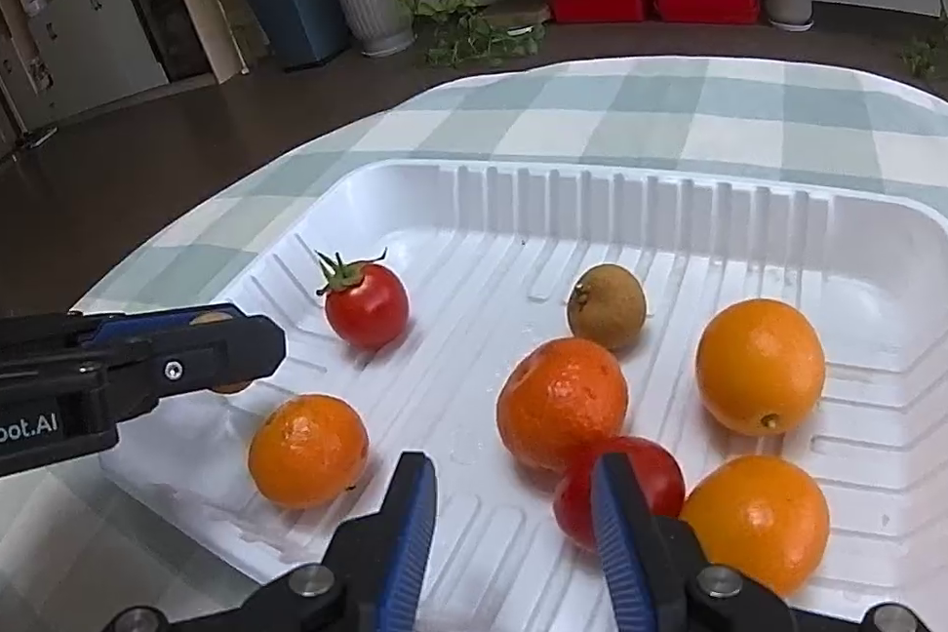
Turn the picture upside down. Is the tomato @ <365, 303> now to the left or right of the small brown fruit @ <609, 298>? Right.
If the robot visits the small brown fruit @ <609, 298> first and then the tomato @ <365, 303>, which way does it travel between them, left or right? Left.
